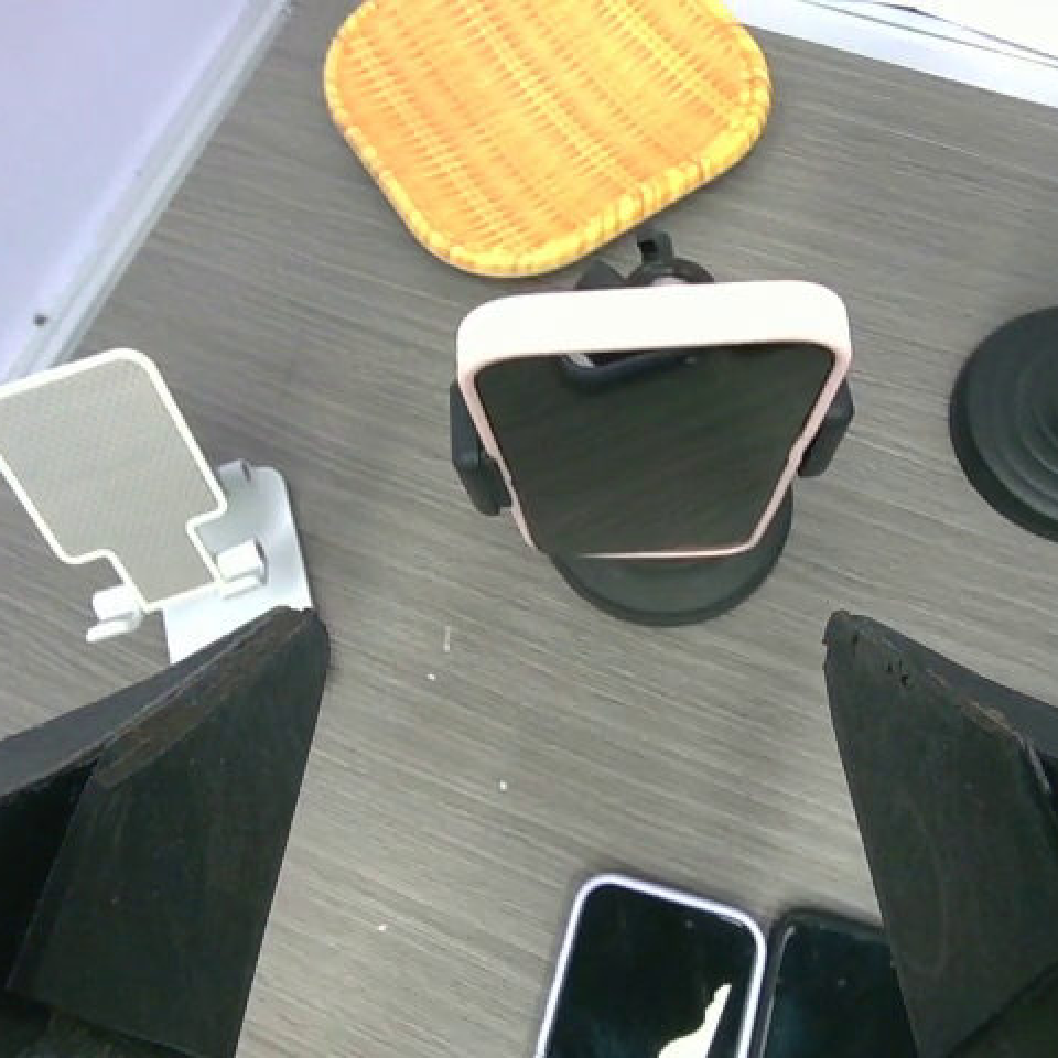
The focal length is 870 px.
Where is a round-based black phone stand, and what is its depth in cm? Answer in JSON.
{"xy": [668, 578], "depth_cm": 36.4}
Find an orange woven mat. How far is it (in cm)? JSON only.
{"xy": [547, 111], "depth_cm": 45.1}
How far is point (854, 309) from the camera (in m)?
0.413
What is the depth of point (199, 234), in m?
0.451
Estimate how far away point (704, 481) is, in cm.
22.1
